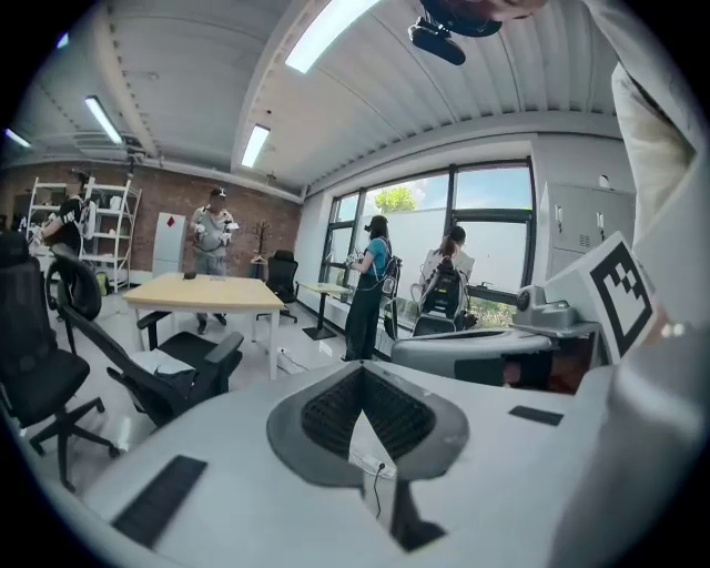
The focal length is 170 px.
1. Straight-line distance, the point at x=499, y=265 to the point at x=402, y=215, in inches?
roughly 58.5 in
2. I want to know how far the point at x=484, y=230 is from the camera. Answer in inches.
roughly 59.7 in
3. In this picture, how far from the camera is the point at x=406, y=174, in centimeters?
roughly 223.0 cm
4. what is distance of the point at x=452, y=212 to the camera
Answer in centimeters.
roughly 175.0 cm
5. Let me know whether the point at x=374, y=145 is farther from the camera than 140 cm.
yes
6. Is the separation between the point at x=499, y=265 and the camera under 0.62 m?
no
